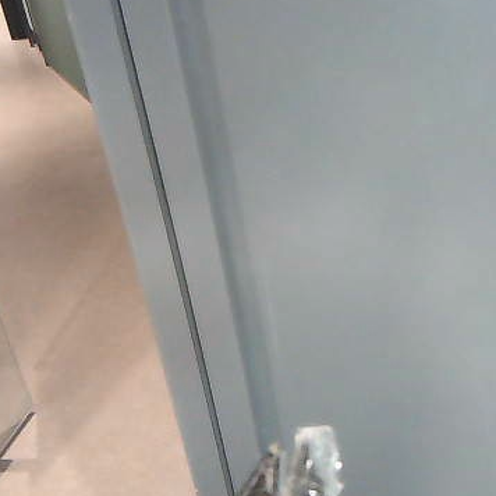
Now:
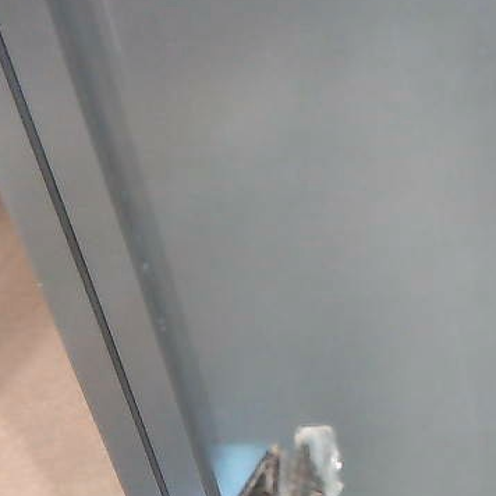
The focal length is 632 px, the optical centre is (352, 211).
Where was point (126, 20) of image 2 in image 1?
[282, 336]
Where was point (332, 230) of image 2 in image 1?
[413, 470]
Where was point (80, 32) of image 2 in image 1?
[250, 344]
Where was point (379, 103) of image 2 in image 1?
[456, 393]
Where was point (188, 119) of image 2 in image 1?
[316, 395]
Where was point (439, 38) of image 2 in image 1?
out of view
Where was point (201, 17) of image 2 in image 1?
[334, 336]
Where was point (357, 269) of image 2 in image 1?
out of view
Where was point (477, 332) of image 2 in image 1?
out of view
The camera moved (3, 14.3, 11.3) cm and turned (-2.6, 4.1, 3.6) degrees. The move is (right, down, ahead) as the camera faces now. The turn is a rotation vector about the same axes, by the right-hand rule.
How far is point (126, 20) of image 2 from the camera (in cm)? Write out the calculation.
Same point in image 1: (282, 336)
Lens distortion: small
Without the rotation = (282, 336) rotated by (2.6, -4.1, -3.6) degrees = (244, 313)
Shift in y = 313 − 20 = 293 px
Pixels from centre = 313 − 211 = 102 px
Depth = (focal length × move down − pixels from centre × move ahead) / shift = (632 × 14.3 − 102 × 11.3) / 293 = (9037.6 − 1152.6) / 293 = 7885 / 293 = 26.9 cm
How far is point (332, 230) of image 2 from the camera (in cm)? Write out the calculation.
Same point in image 1: (413, 470)
Lens distortion: small
Without the rotation = (413, 470) rotated by (2.6, -4.1, -3.6) degrees = (382, 433)
Shift in y = 433 − 230 = 203 px
Pixels from centre = 433 − 211 = 222 px
Depth = (focal length × move down − pixels from centre × move ahead) / shift = (632 × 14.3 − 222 × 11.3) / 203 = (9037.6 − 2508.6) / 203 = 6529 / 203 = 32.2 cm
